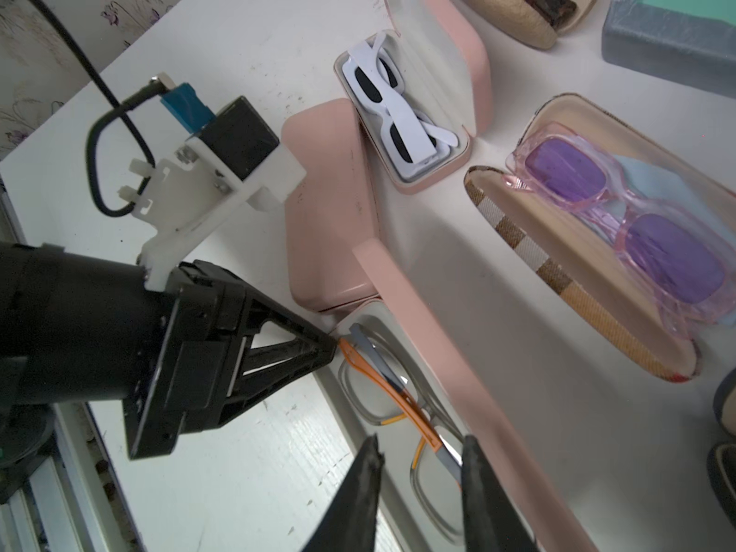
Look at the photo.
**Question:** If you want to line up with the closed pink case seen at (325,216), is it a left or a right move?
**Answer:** left

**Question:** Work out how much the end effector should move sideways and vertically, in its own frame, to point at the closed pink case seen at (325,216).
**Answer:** left 6.6cm and up 2.1cm

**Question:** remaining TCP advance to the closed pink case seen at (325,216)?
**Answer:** 16.3cm

